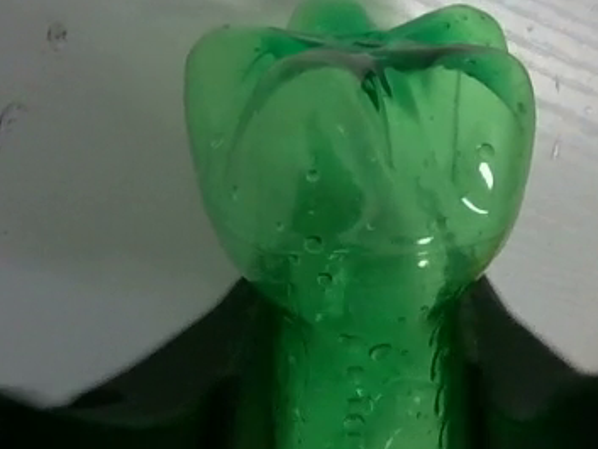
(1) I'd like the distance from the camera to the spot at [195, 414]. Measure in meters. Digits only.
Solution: 0.077
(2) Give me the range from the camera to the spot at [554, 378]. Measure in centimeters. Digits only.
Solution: 7.6
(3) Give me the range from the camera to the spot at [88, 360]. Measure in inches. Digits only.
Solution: 6.6
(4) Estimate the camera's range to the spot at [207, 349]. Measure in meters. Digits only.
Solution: 0.096
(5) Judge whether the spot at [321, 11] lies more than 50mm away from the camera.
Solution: Yes
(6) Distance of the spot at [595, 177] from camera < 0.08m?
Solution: No
